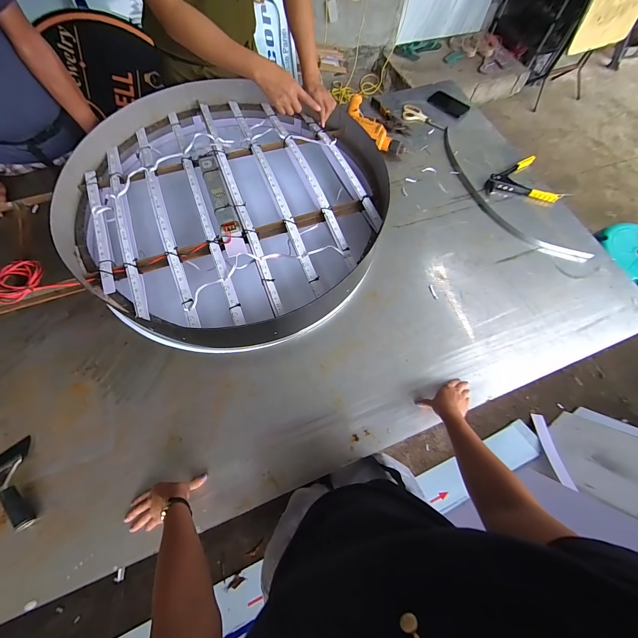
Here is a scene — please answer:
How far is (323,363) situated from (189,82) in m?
1.051

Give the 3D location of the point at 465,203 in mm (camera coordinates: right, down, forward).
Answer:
(525, -414, 1054)

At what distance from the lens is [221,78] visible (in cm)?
100.1

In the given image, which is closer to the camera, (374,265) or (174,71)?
(374,265)

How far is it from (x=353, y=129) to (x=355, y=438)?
37.64 inches

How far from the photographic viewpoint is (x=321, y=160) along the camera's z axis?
1008 mm

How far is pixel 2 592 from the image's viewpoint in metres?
0.572

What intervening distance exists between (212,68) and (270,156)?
0.353 meters

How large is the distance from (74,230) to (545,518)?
116.2cm

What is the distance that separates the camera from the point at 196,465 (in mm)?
673

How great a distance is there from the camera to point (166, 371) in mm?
758

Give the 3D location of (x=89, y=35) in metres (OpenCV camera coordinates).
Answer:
(-1.041, -1.287, 1.336)

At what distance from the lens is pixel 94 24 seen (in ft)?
4.326

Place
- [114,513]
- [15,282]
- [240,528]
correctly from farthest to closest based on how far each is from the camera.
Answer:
[240,528] → [15,282] → [114,513]

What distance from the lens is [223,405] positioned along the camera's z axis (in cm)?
72.2

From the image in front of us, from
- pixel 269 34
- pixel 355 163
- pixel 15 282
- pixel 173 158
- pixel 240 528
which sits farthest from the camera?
pixel 269 34

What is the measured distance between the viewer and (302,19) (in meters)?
0.892

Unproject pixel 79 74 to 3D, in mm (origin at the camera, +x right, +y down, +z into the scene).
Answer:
(-1147, -1171, 1410)

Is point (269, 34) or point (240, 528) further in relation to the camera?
point (269, 34)

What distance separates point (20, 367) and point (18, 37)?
2.757 ft

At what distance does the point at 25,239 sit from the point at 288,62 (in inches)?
68.00

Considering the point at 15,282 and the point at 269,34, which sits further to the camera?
the point at 269,34

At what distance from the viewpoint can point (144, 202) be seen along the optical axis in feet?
3.080
